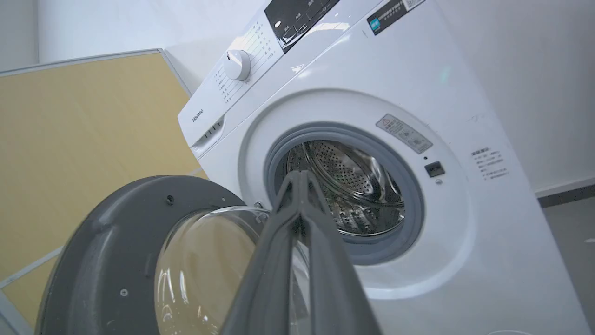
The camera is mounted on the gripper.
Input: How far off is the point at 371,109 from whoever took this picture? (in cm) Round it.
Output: 36 centimetres
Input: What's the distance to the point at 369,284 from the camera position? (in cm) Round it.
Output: 53 centimetres
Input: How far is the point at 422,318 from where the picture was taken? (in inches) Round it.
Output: 19 inches
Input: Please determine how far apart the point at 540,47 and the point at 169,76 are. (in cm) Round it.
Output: 144 centimetres
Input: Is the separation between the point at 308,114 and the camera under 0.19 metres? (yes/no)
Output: no
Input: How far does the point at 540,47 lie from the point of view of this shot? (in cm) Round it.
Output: 55 centimetres
